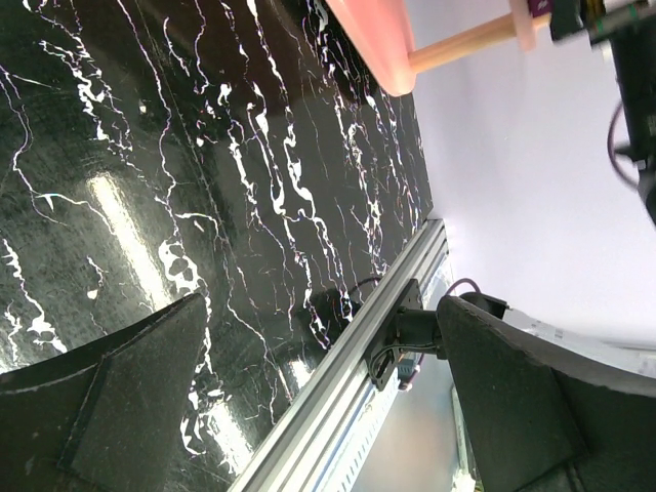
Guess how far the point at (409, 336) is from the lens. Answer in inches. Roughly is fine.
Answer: 22 in
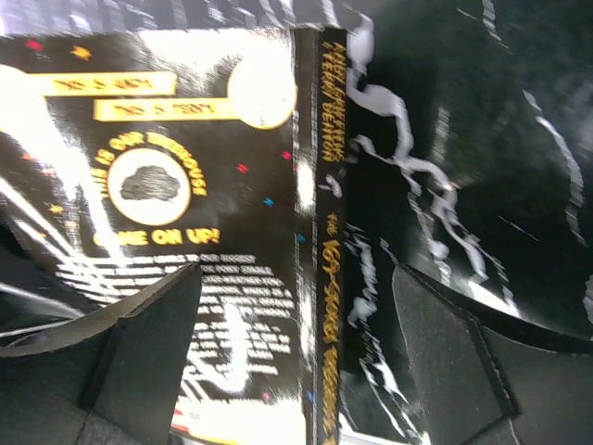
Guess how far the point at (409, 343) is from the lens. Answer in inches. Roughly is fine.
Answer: 5 in
